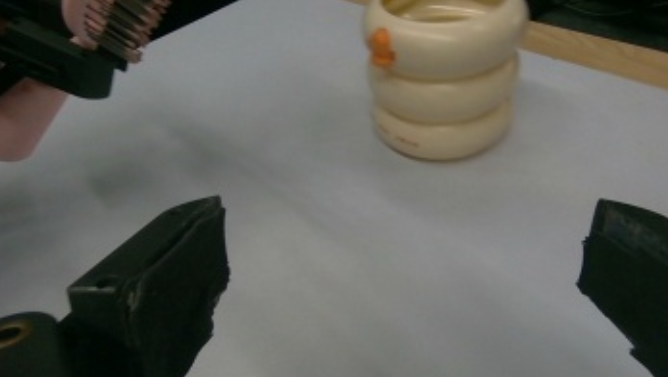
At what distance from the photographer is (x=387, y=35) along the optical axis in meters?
0.242

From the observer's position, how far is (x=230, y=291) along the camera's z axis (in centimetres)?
24.7

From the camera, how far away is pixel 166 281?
0.228 ft

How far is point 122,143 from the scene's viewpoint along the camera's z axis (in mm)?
371

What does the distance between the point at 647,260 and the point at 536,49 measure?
0.397 m

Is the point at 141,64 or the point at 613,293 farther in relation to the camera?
the point at 141,64

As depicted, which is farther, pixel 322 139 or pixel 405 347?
pixel 322 139

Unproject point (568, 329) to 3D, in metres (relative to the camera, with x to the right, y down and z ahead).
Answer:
(0.116, 0.070, 0.197)

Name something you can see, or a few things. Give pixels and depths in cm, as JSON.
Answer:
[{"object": "cup", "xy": [445, 60], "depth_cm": 23.3}, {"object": "brush", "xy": [99, 2], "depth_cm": 16.9}]

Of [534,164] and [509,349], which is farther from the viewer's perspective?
[534,164]

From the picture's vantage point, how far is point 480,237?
0.244 meters

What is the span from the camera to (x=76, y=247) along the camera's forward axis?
0.961 ft

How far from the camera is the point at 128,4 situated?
0.172 meters

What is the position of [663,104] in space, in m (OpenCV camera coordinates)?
(0.247, -0.063, 0.297)

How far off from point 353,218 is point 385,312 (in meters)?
0.070

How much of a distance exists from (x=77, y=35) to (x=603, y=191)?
0.292 meters

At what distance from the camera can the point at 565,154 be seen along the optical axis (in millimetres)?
278

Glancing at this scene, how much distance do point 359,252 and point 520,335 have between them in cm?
9.9
